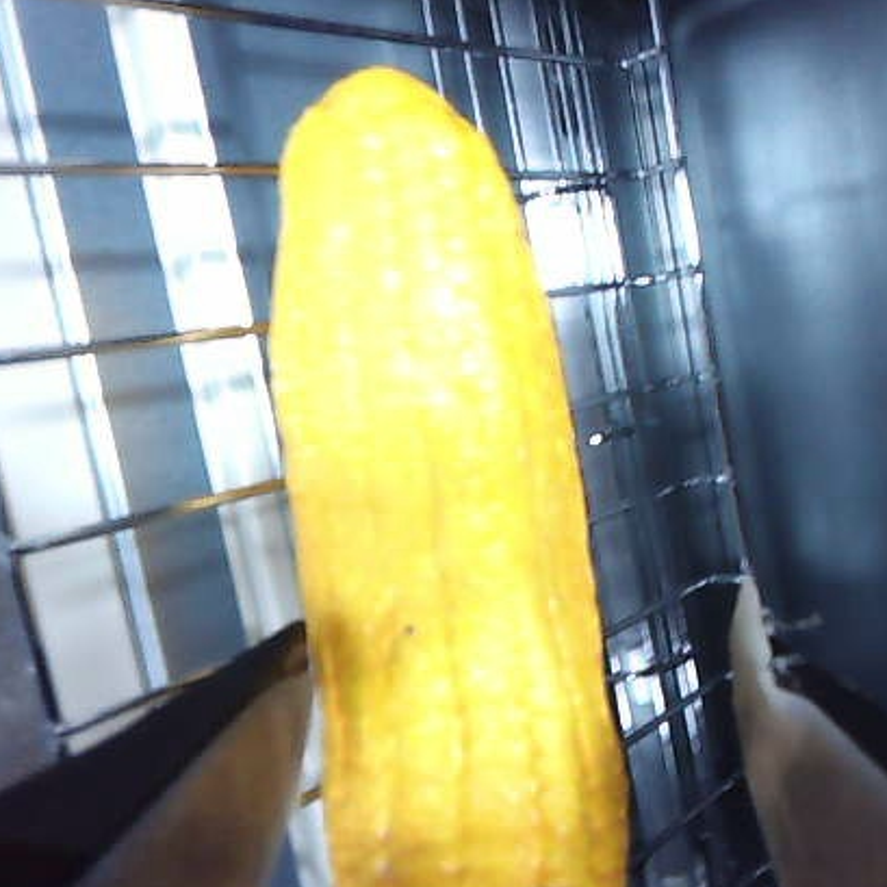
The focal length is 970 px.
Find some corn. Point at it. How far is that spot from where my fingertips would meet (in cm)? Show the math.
Where the fingertips would meet: pixel (530, 647), depth ≈ 13.4 cm
Corn: pixel (439, 551), depth ≈ 12.7 cm
Forward = object depth - fingertip depth = 12.7 - 13.4 = -0.7 cm
Right of the fingertips ≈ -1.2 cm
Down from the fingertips ≈ -1.4 cm
Straight-line distance = sqrt(forward^2 + right^2 + down^2) = sqrt((-0.7)^2 + (-1.2)^2 + (-1.4)^2) = 2.0 cm
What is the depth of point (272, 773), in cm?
11.0
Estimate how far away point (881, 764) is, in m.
0.094
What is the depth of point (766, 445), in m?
0.283
